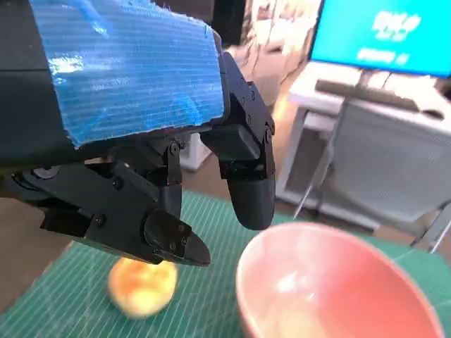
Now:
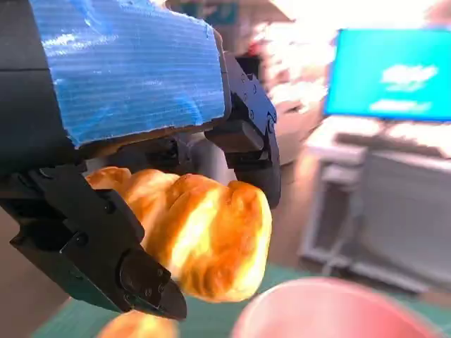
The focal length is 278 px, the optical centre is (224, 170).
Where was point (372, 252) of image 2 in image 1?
[339, 195]
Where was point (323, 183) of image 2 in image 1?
[299, 130]
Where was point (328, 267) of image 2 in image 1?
[300, 208]
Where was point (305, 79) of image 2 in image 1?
[288, 16]
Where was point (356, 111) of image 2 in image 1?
[339, 59]
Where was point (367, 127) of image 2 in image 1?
[347, 76]
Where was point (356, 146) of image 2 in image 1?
[335, 95]
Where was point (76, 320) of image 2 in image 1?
[84, 261]
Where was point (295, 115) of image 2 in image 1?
[278, 56]
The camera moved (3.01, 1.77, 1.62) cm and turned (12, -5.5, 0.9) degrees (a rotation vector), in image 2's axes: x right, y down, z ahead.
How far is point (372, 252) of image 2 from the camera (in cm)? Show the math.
Same point in image 1: (339, 195)
Lens distortion: small
Without the rotation = (339, 195) rotated by (-12, 5.5, -0.9) degrees = (378, 256)
Shift in x = 378 - 372 = 6 px, too small to triangulate
Depth ≈ 100.2 cm
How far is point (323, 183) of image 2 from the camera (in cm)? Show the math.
Same point in image 1: (299, 130)
Lens distortion: small
Without the rotation = (299, 130) rotated by (-12, 5.5, -0.9) degrees = (328, 187)
Shift in x = 328 - 323 = 5 px, too small to triangulate
Depth ≈ 137.8 cm
